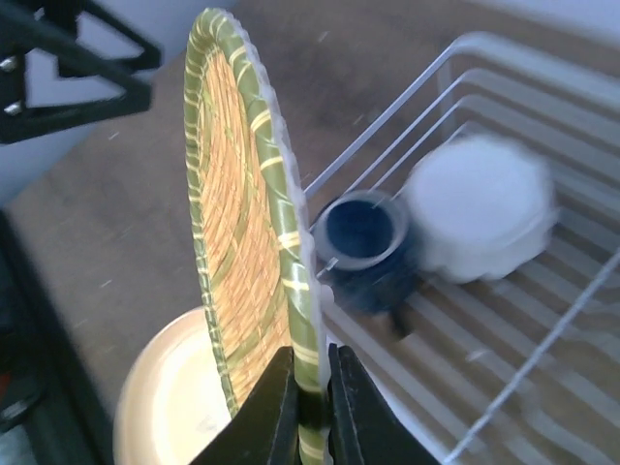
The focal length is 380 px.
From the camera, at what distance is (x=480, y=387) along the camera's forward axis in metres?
0.327

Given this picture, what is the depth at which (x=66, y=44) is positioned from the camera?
7.02 inches

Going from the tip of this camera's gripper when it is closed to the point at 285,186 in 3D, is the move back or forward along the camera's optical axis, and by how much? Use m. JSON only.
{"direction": "back", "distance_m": 0.024}

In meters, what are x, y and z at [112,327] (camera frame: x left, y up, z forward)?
(0.238, -0.116, 0.456)

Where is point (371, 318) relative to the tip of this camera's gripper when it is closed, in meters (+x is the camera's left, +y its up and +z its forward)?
(-0.062, -0.051, 0.282)

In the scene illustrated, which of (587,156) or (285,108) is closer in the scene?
(587,156)

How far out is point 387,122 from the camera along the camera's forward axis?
47.4 centimetres

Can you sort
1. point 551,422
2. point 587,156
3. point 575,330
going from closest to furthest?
point 551,422 → point 575,330 → point 587,156

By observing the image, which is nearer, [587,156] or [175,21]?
[587,156]

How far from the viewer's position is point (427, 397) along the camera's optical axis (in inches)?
13.16

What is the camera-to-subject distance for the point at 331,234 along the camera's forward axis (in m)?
0.311

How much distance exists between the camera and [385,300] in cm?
31.3

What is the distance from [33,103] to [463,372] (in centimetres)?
73.2

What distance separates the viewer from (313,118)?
0.510m

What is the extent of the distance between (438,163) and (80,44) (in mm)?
295

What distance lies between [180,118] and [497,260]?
0.488 metres

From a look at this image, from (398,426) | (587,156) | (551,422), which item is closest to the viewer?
(398,426)

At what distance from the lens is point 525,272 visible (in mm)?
356

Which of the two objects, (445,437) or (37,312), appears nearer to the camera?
(445,437)

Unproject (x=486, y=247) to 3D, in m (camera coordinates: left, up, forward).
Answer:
(-0.149, -0.013, 0.314)

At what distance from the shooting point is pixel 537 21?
478 mm

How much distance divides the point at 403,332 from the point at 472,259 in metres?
0.086

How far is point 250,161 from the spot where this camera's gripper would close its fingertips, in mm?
79

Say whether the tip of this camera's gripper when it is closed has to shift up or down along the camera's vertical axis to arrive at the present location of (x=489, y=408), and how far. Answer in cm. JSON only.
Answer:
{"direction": "down", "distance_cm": 11.5}

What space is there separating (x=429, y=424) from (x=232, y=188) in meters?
0.284

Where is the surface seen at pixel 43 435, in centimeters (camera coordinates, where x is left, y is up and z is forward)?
(29.7, -22.8, 42.0)

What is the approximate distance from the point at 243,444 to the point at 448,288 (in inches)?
13.79
